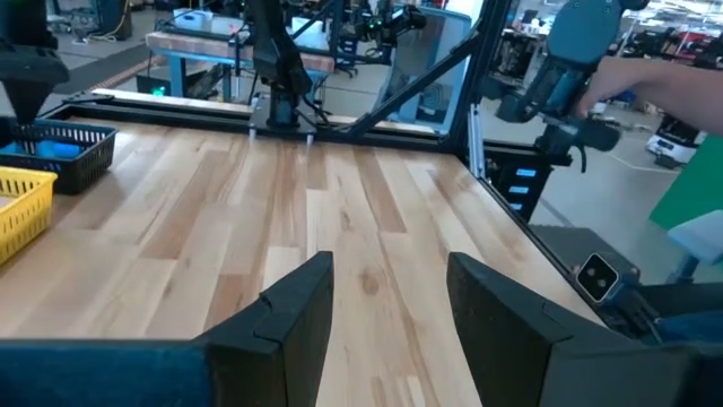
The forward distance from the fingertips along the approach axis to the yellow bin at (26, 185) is 25.4 centimetres.
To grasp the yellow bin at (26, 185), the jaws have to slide left.
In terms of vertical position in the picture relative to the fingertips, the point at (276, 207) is further up.
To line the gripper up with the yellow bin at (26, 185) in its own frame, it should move 35.4 centimetres left and 5.0 centimetres down.
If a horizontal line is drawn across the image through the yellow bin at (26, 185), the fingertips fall below it.
